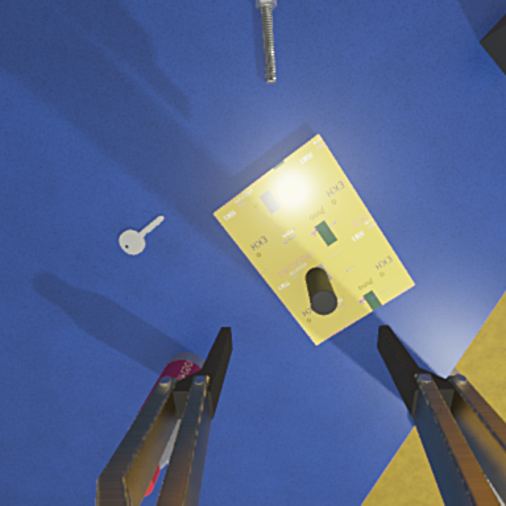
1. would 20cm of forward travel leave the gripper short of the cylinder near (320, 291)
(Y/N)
N
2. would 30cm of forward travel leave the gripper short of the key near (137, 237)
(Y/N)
N
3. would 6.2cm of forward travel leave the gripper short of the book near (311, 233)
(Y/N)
Y
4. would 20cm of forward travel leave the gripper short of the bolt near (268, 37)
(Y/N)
N
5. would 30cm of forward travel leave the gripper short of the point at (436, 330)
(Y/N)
N
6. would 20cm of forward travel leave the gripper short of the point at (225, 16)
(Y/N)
N
